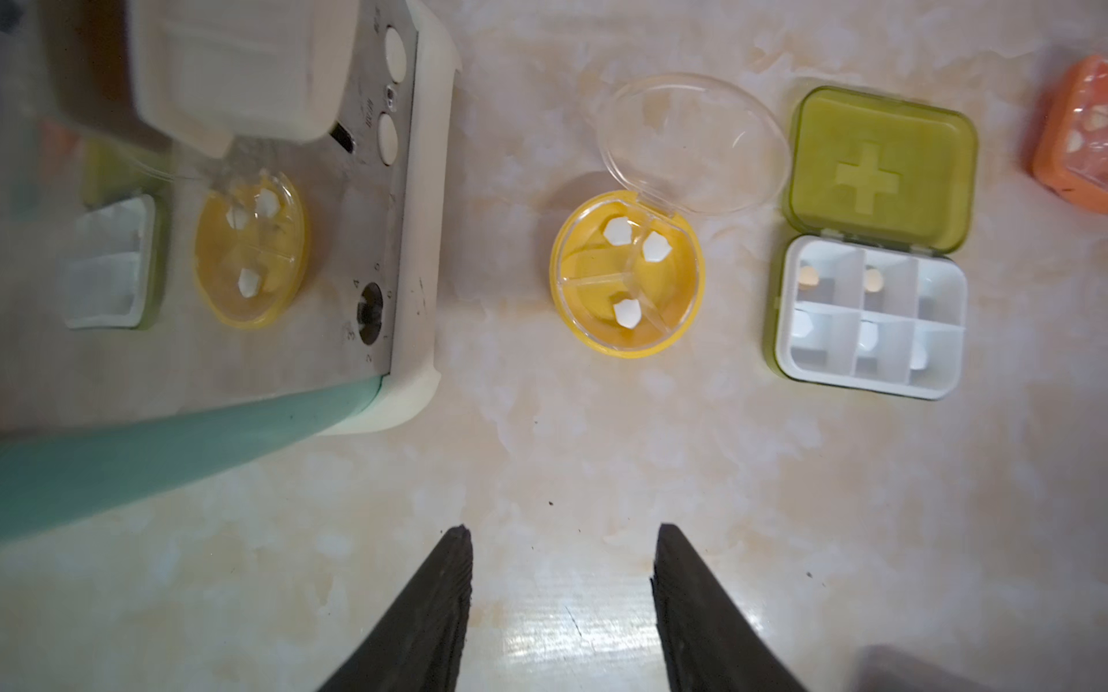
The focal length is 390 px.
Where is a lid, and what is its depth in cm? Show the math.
Pixel: (886, 154)
Edge pixels: (794, 155), (973, 185)
Apparent size = sqrt((973 - 794)**2 + (185 - 155)**2) = 181 px
Actual size ~ 9.9 cm
Depth = focal length * actual size / apparent size = 390 * 9.9 / 181 = 21.3 cm
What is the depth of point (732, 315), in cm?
19.7
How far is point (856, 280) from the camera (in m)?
0.20
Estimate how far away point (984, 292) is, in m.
0.21
